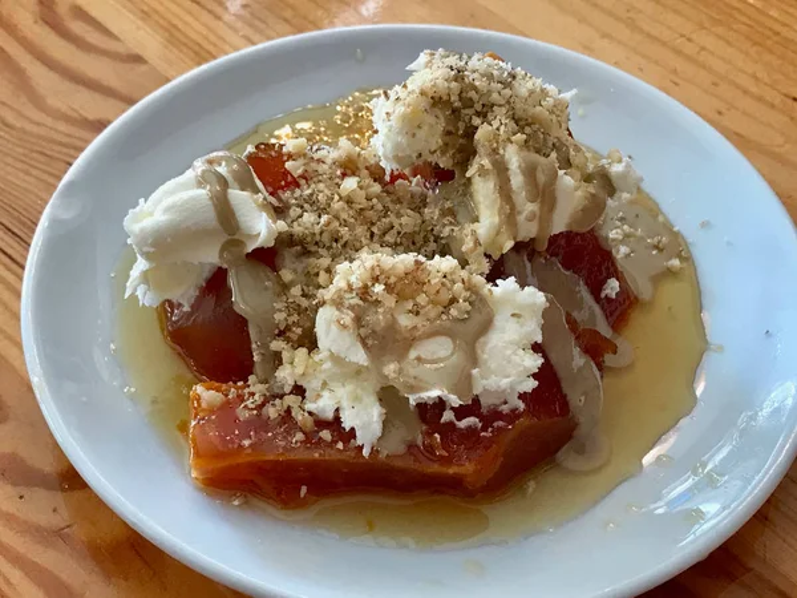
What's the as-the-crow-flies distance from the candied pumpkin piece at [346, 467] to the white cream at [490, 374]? 41 millimeters
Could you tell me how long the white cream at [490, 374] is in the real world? 56 millimeters
